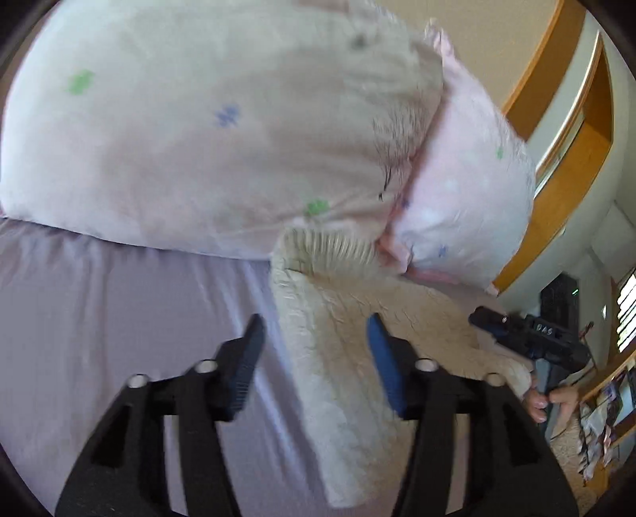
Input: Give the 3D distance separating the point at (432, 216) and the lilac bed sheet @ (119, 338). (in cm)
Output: approximately 36.3 centimeters
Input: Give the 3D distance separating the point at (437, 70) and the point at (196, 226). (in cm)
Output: approximately 31.9 centimeters
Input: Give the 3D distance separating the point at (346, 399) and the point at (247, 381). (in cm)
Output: approximately 7.0 centimeters
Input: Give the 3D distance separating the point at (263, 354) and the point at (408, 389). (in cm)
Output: approximately 12.6 centimeters
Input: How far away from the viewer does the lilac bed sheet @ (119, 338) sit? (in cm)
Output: approximately 11.9 centimeters
